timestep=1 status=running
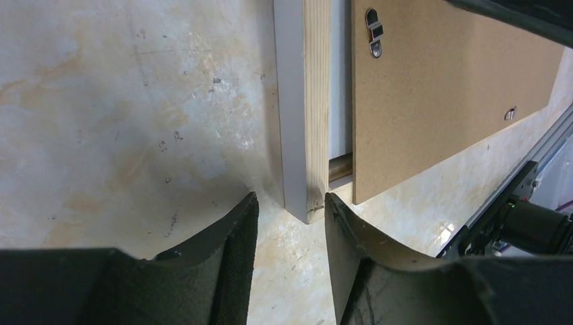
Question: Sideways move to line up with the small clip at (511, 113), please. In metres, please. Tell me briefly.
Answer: Maybe 0.203 metres to the right.

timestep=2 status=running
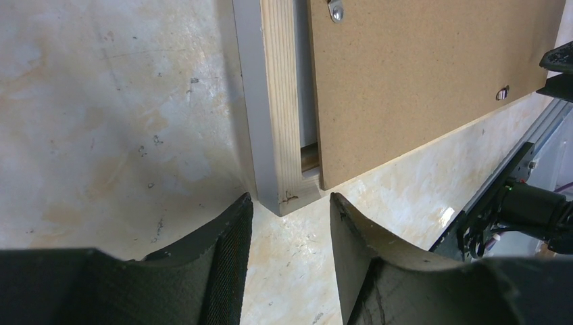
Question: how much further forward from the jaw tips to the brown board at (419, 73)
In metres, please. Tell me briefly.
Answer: It's 0.070 metres.

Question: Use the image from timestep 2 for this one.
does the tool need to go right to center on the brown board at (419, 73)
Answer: yes

